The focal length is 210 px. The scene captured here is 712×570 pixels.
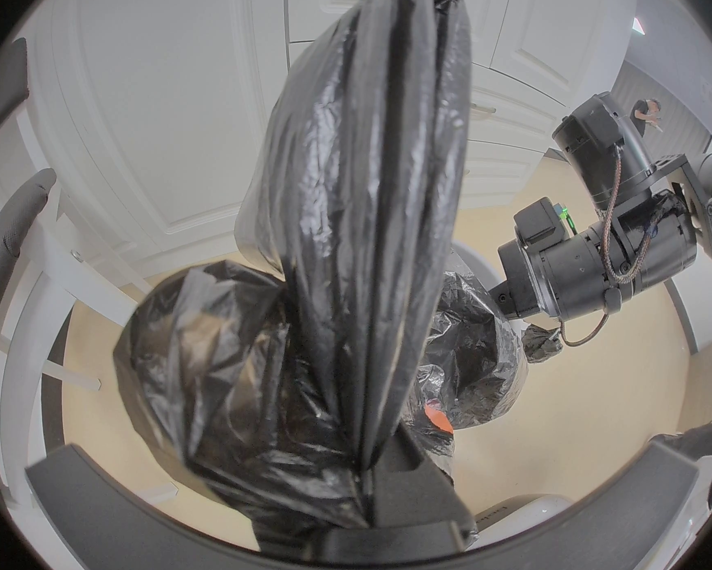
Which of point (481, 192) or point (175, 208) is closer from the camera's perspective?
point (175, 208)

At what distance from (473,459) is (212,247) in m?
0.790

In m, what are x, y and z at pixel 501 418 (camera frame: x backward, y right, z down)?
(-0.355, 0.316, 0.295)

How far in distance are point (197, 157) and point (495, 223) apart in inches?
34.95

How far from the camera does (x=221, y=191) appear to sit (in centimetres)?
37.8

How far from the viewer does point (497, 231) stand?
25.42 inches

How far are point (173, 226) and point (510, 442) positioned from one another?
0.906 m

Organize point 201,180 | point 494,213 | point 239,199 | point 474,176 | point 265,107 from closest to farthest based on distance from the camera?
point 265,107 → point 201,180 → point 239,199 → point 474,176 → point 494,213

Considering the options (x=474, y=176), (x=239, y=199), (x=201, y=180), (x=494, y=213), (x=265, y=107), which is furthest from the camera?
(x=494, y=213)

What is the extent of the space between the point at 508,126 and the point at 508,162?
5.69 inches

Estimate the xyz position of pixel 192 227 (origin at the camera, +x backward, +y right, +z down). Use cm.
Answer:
(-41.8, -39.1, -13.5)

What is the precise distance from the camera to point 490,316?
0.103 metres

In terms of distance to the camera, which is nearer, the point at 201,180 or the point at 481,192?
the point at 201,180

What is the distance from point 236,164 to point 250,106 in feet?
0.379

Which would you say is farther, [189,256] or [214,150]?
[189,256]

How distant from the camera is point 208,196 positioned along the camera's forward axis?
0.374 meters

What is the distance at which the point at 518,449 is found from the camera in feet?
1.034

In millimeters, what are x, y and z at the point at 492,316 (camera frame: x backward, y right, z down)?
(-103, 75, 18)

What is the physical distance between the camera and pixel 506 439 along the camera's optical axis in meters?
0.331

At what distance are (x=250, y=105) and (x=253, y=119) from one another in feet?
0.084

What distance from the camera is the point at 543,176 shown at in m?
0.976

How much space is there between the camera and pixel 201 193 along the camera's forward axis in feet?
1.183

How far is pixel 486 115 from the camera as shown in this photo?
0.362 m
